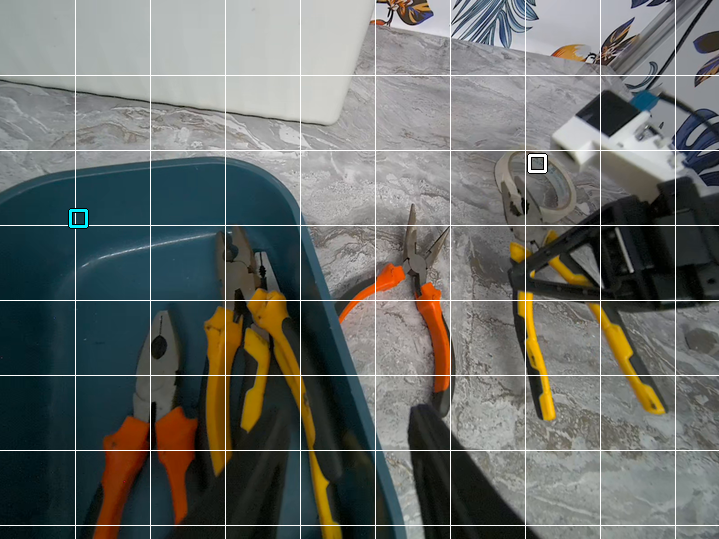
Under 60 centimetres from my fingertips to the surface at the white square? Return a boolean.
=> true
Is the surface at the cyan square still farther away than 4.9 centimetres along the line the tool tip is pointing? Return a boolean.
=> true
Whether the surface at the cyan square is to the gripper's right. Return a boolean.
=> false
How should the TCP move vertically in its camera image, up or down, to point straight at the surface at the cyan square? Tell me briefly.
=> Looks like up.
